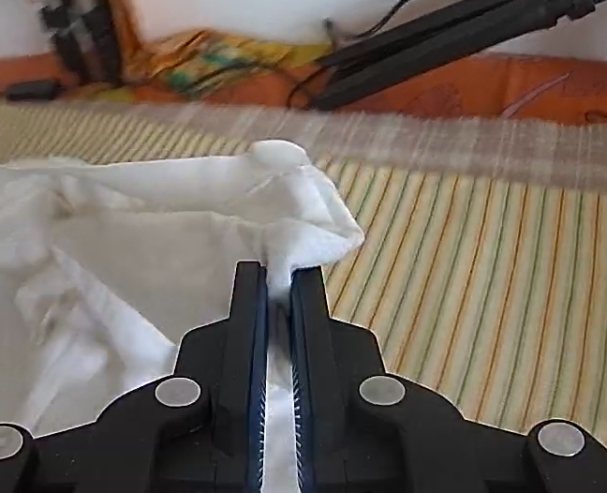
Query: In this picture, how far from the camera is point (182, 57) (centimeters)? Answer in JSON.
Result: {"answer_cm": 42.5}
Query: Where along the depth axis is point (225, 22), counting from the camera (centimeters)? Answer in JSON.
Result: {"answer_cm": 42.1}
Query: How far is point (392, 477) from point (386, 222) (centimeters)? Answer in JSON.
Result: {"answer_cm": 21.8}
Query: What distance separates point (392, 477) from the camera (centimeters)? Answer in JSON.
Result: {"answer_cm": 7.0}
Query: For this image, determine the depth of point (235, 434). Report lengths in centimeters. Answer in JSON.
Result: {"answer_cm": 7.4}
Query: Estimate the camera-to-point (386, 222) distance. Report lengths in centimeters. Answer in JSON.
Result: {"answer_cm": 28.3}
